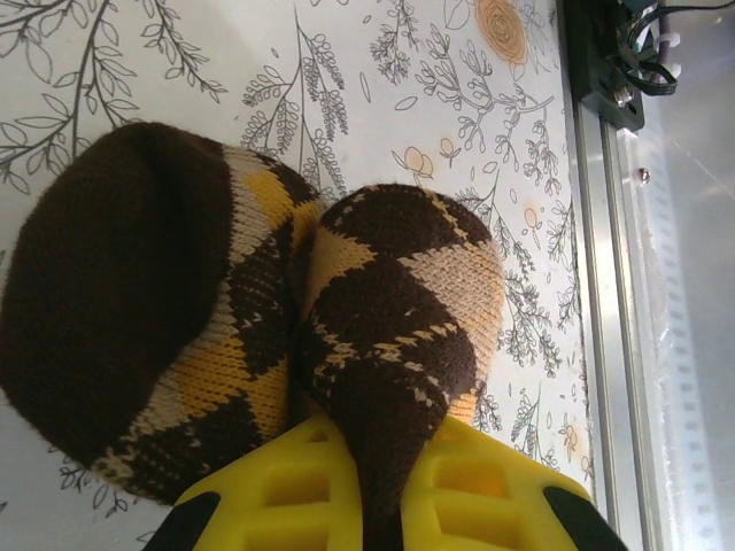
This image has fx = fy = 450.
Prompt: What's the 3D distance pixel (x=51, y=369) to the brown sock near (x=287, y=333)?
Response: That's roughly 3.9 cm.

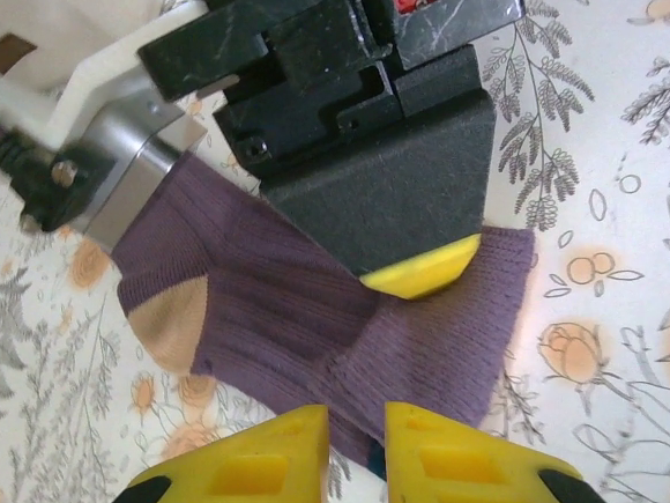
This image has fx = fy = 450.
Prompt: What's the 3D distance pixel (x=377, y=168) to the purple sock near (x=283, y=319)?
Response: That's roughly 9.1 cm.

